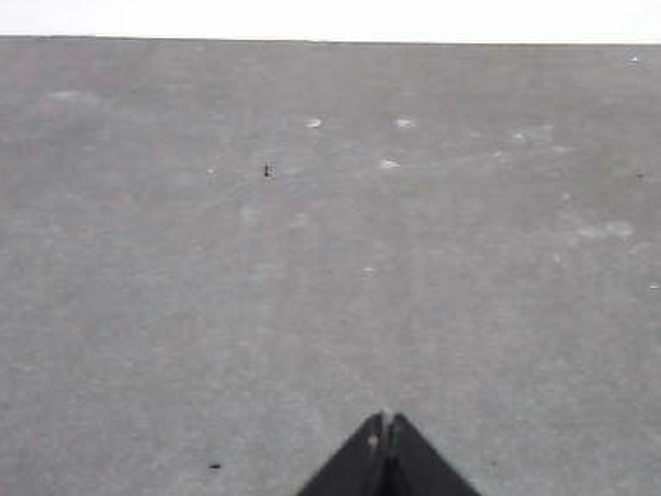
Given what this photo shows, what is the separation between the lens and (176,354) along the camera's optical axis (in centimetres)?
32.9

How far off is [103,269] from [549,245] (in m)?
0.224

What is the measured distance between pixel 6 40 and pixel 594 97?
0.481 meters

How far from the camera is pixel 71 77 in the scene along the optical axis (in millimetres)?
617

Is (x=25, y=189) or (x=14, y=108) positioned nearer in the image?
(x=25, y=189)

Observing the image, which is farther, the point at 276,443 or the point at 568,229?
the point at 568,229

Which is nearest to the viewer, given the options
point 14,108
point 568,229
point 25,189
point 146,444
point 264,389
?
point 146,444

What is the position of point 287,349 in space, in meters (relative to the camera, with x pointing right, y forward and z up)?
(-0.018, 0.332, -0.043)

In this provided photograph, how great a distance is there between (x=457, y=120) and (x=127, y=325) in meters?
0.299

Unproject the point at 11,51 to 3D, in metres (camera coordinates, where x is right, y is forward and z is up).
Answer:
(-0.255, 0.665, 0.158)

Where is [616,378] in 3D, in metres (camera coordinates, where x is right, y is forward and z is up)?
(0.118, 0.315, -0.054)

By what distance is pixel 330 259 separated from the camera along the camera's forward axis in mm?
395

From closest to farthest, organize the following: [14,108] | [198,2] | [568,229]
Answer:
[568,229] < [14,108] < [198,2]

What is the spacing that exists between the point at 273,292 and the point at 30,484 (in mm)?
136

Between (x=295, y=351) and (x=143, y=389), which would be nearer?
(x=143, y=389)

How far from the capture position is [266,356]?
0.329 m

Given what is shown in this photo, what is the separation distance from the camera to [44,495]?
266 mm

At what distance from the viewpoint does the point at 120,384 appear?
1.029ft

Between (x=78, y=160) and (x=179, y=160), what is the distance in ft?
0.193

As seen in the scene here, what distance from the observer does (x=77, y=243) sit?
404 millimetres

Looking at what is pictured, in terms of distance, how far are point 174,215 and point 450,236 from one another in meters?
0.148

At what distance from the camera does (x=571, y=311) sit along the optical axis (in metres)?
0.357

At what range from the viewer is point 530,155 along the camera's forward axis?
50.3 cm
